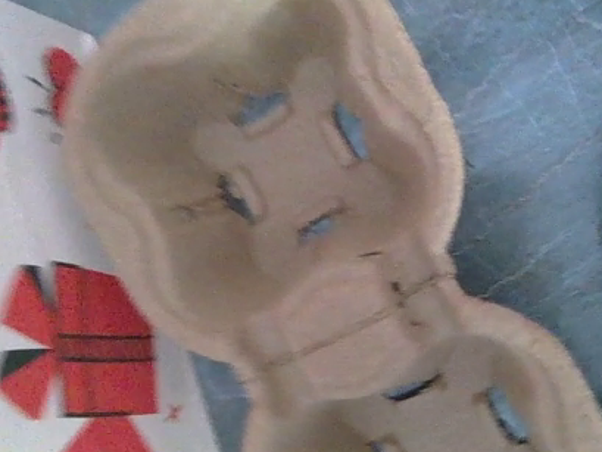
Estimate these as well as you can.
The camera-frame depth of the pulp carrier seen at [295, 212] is 20.6 cm.
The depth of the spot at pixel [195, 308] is 17.6 cm.
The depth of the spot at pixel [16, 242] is 16.8 cm.
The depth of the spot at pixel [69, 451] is 16.1 cm.
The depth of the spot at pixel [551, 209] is 18.0 cm.
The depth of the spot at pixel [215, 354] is 17.2 cm.
